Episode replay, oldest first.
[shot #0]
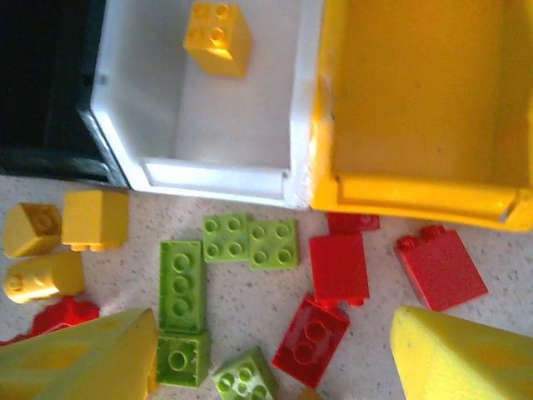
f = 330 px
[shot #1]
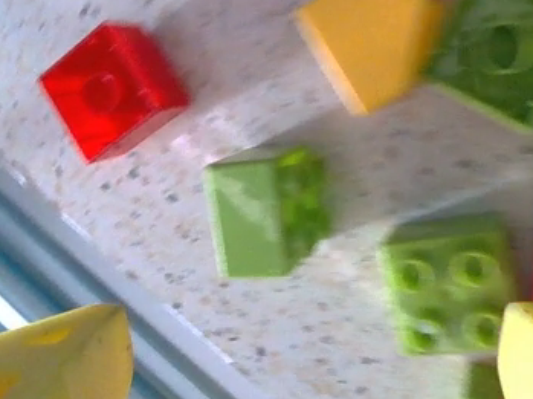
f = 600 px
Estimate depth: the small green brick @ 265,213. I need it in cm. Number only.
15.6
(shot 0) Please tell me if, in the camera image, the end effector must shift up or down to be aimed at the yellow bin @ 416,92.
up
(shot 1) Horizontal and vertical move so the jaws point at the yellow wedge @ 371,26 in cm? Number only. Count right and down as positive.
1.4, -2.7
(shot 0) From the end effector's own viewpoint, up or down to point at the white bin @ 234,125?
up
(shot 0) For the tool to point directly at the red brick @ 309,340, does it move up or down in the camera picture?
down
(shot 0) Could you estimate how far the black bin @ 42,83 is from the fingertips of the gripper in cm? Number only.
29.1
